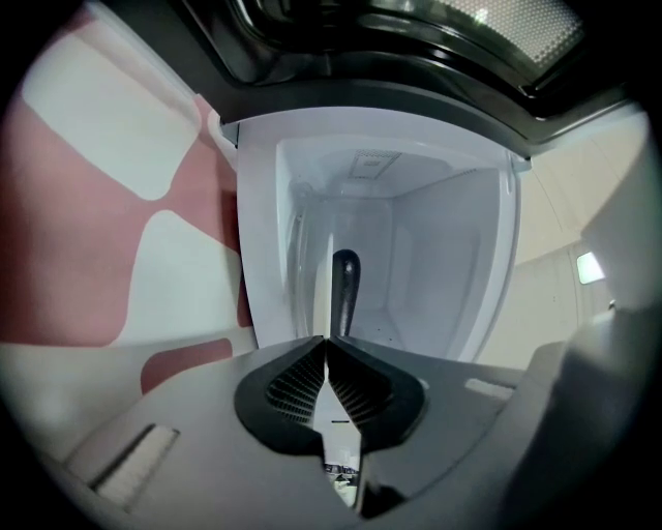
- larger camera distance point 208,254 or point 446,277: Point 446,277.
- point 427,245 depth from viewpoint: 20.8 cm.
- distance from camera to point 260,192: 9.3 cm.
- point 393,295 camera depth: 35.0 cm.
